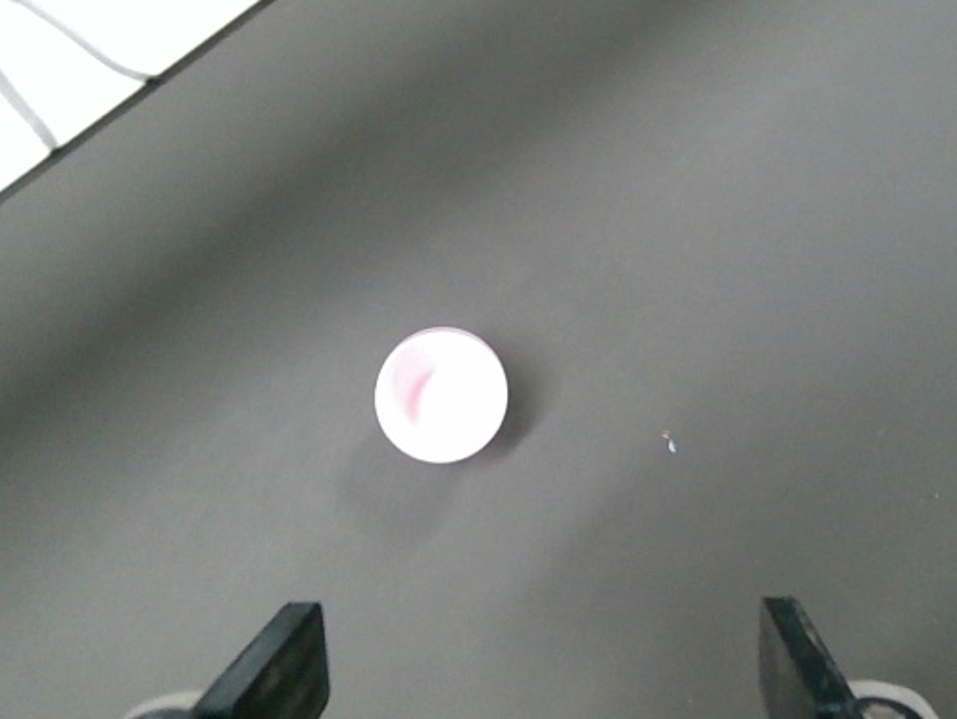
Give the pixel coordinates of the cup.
(441, 396)
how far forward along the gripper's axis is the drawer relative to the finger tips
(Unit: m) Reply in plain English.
I'd need a view that shows the drawer, and this one doesn't.
